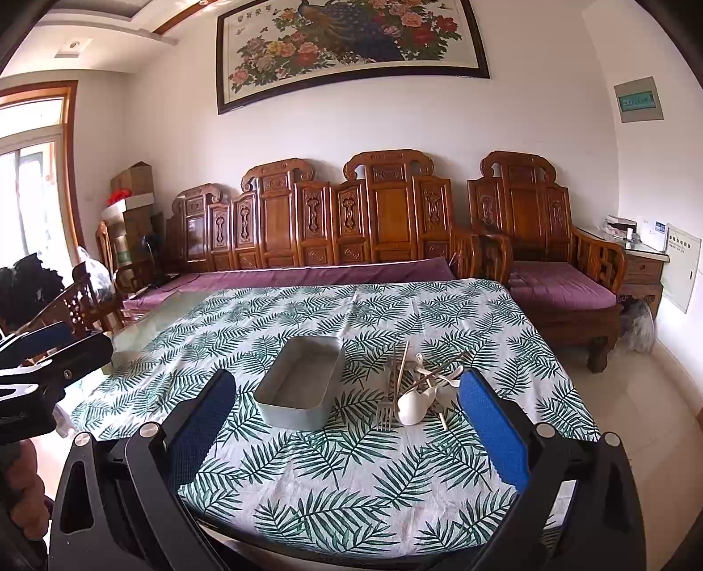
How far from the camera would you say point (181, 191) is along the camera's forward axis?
5.876 feet

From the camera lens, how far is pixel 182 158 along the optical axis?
1.703 m

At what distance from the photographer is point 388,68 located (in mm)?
1267

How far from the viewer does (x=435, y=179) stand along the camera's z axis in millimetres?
1433

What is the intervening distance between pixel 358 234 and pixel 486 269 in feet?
2.462

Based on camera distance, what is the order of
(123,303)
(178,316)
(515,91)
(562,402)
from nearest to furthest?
1. (562,402)
2. (178,316)
3. (515,91)
4. (123,303)

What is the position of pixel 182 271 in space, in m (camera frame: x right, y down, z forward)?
(-1.314, -0.117, 1.859)

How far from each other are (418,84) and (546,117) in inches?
33.76

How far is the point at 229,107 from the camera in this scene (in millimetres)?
1497

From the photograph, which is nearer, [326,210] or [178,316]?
[178,316]

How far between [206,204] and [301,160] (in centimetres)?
79.5

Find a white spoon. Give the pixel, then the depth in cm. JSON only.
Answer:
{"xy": [412, 408], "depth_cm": 39.7}

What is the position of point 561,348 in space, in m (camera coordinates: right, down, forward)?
(0.916, 0.262, 0.916)

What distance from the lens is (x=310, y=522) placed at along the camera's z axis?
0.797ft

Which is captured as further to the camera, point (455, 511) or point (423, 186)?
point (423, 186)

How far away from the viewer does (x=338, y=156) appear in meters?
1.544

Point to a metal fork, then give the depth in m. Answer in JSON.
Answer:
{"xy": [385, 414], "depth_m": 0.417}

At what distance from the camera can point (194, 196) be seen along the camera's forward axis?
68.94 inches

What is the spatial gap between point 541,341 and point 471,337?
7.24 inches
